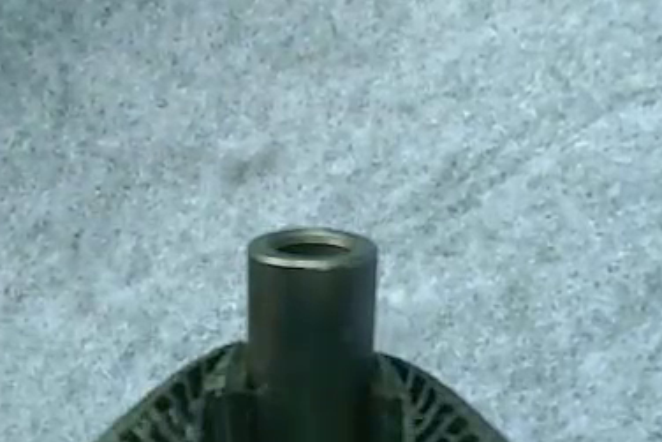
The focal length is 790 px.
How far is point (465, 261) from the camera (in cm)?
18.2
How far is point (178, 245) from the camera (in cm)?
20.5
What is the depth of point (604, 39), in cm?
18.5
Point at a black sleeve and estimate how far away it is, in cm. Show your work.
Location: (308, 323)
Opposite edges: (245, 360), (373, 363)
Span in pixels = sqrt((373 - 245)^2 + (363 - 360)^2) = 128 px
Real span ≈ 1.9 cm
Depth = focal length * real span / span in pixels = 790 * 1.9 / 128 = 11.7 cm
